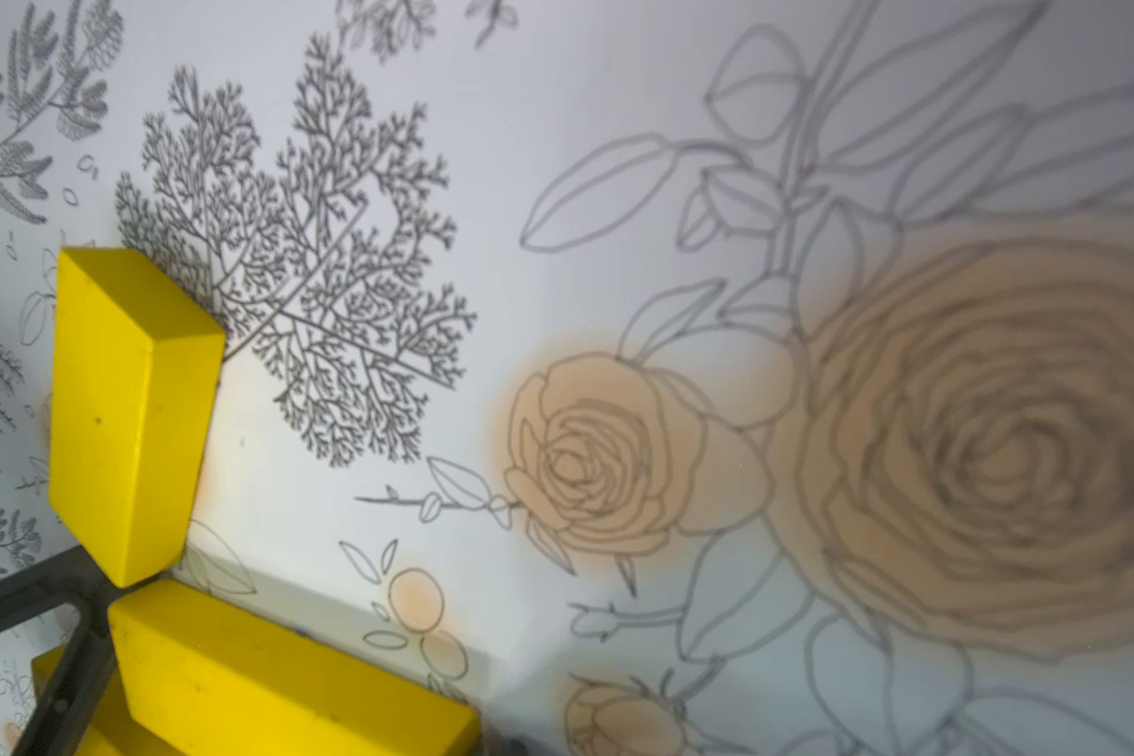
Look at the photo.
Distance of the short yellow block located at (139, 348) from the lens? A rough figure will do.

Around 10cm

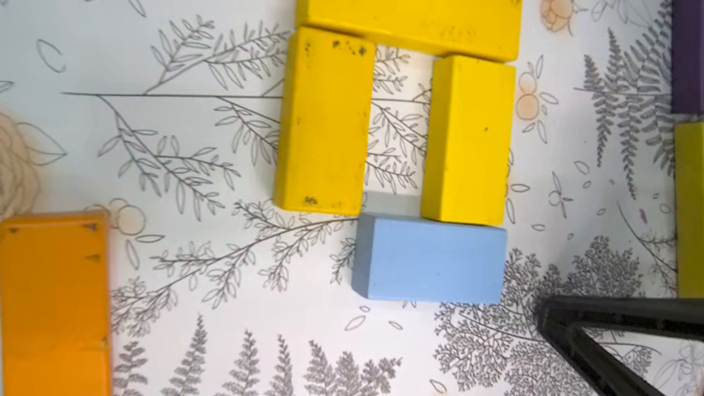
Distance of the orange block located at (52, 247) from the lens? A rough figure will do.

Around 14cm

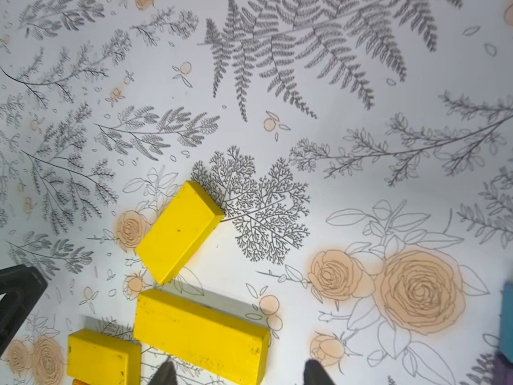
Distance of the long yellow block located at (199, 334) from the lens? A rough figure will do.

Around 18cm

